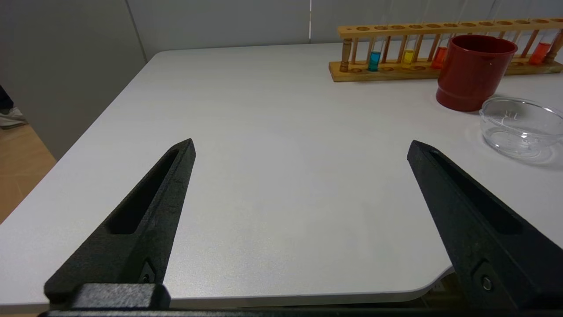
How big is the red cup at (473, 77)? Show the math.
Physical size ≈ 11.4 cm
Edge pixels: (463, 111), (486, 36)
Apparent size = √((486 - 463)² + (111 - 36)²) = 78 px
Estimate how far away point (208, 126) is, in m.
0.413
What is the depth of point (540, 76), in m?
0.491
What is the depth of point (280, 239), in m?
0.266
